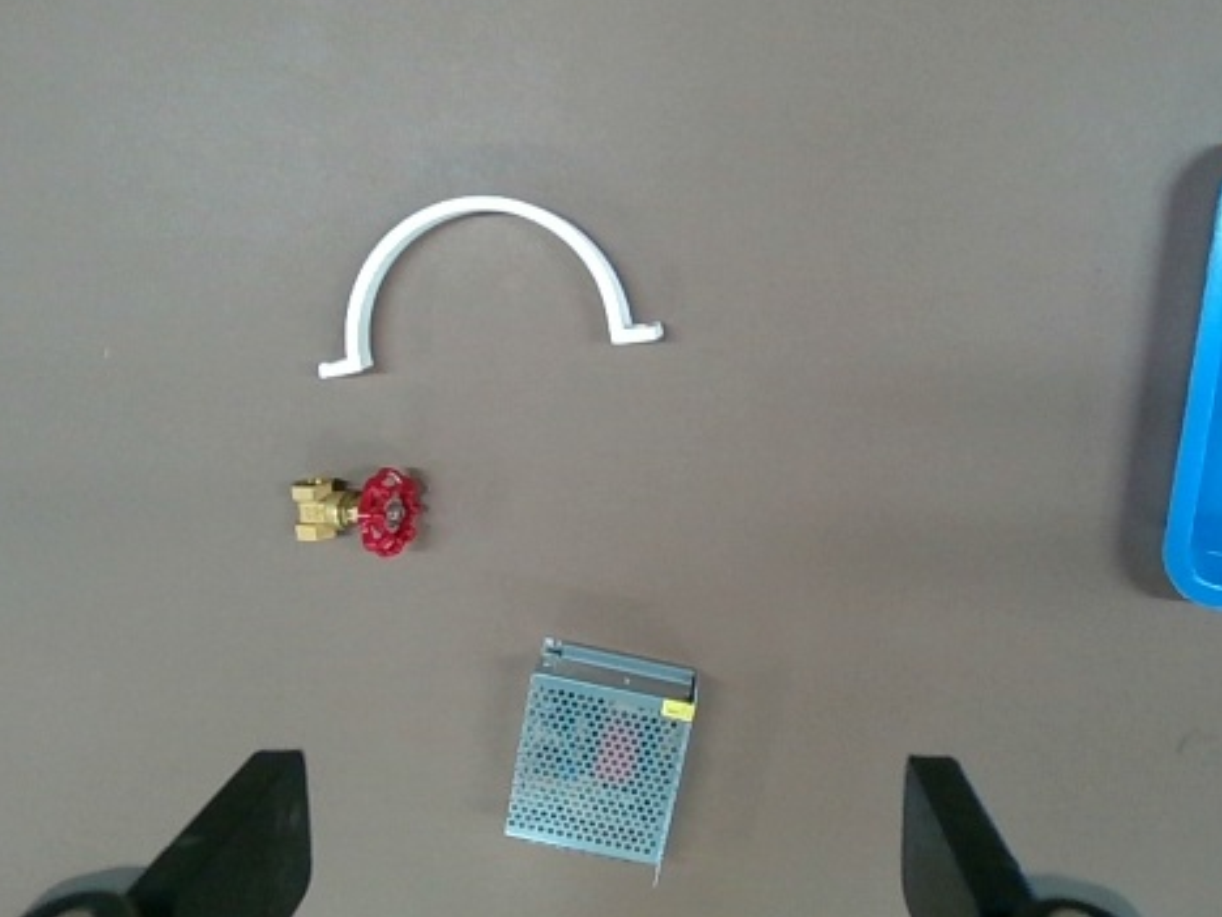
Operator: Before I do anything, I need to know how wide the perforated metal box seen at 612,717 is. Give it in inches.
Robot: My estimate is 3.9 inches.
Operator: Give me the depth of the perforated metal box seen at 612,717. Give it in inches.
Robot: Depth: 23.7 inches.
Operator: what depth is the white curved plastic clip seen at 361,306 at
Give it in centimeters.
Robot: 58.1 centimeters, roughly.
